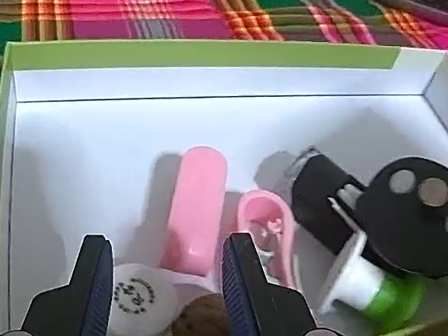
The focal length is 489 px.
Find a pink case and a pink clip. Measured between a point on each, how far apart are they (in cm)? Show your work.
Pink case: pixel (198, 210), depth ~ 16.8 cm
Pink clip: pixel (265, 219), depth ~ 17.9 cm
Offset across the image ~ 2.7 cm
Depth offset = 17.9 - 16.8 = 1.1 cm
Distance = sqrt(offset across the image**2 + depth offset**2) = sqrt(2.7**2 + 1.1**2) = 2.9 cm
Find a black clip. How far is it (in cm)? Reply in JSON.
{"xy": [318, 189], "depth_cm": 18.4}
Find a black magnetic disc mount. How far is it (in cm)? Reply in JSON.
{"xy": [423, 210], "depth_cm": 15.0}
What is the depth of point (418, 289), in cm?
14.4
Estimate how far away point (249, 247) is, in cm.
11.1
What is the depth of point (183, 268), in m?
0.16
